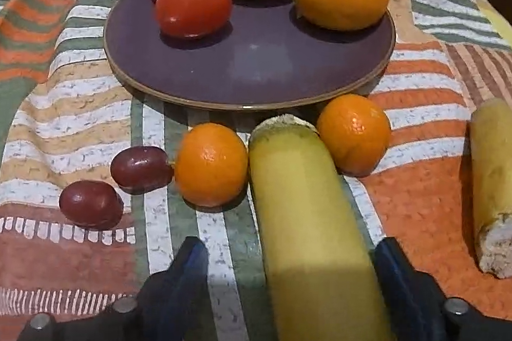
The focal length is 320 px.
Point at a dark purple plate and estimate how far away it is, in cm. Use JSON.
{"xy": [267, 58], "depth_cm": 17.9}
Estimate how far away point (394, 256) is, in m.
0.093
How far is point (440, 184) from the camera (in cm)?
15.2
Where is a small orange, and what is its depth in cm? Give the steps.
Pixel: (356, 130)
Edge pixels: (322, 112), (383, 155)
Size in the image = √((383 - 322)² + (155 - 112)²) = 75 px
Physical size ≈ 3.4 cm
Depth = focal length · physical size / size in the image = 320 · 3.4 / 75 = 14.5 cm
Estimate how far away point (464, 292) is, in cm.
11.3
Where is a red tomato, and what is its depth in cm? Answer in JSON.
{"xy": [193, 5], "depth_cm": 15.5}
